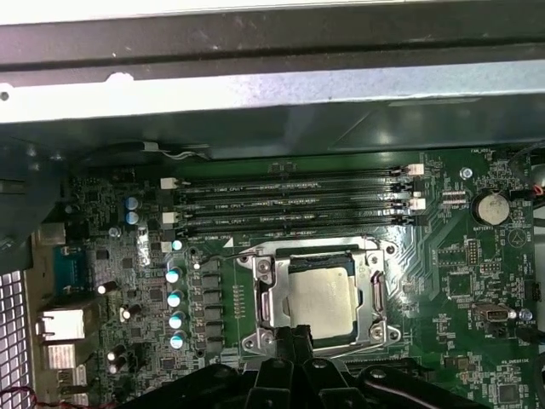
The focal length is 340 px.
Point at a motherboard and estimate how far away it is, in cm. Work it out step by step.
Pixel: (398, 253)
Opposite edges: (56, 272), (534, 278)
Size in the image = sqrt((534 - 56)^2 + (278 - 272)^2) = 478 px
Actual size ≈ 30.5 cm
Distance from the camera = focal length * actual size / size in the image = 340 * 30.5 / 478 = 21.7 cm
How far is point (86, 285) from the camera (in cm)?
21.5
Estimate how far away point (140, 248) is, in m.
0.216
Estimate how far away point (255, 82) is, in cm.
6.7
